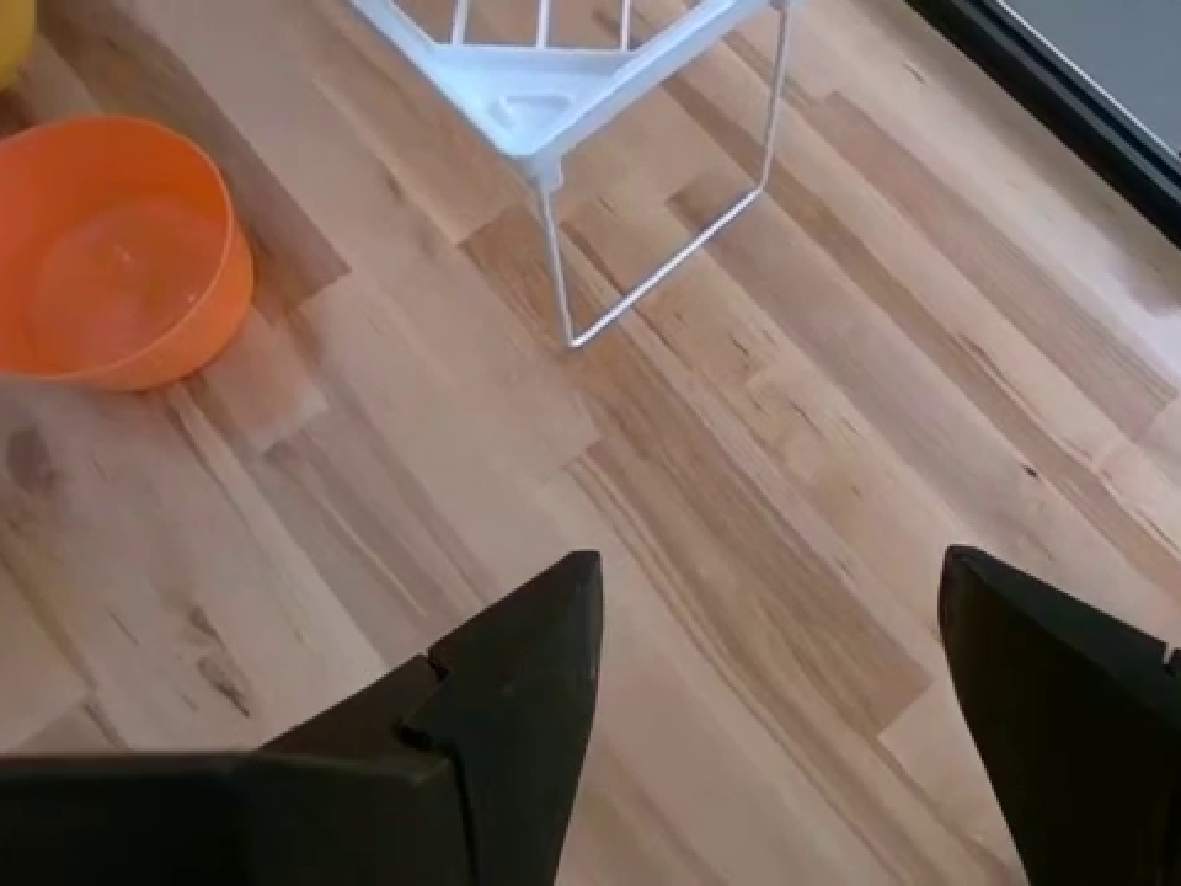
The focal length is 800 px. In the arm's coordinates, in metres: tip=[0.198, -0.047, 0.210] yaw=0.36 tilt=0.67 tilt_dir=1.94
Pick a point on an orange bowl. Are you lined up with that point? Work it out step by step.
Orange bowl: at (82, 247)
Going straight down, the gripper lands at: (736, 660)
Error right in the image ≈ -0.297 m
Error up in the image ≈ 0.177 m
Image right, in the arm's axes = (cos(yaw), sin(yaw)) = (cos(0.36), sin(0.36)) = (0.936, 0.352)
Image up, in the arm's axes = (-sin(yaw), cos(yaw)) = (-0.352, 0.936)
Move = error right × image right + error up × image up = -0.297 × (0.936, 0.352) + 0.177 × (-0.352, 0.936) = (-0.340, 0.061) m
Goal = tip + move = (0.198, -0.047) + (-0.340, 0.061) = (-0.142, 0.014) m
Length of the move = √((-0.340)² + 0.061²) = 0.345 m
Lined up (within 0.02 m)? 0.345 ≥ 0.02, so no
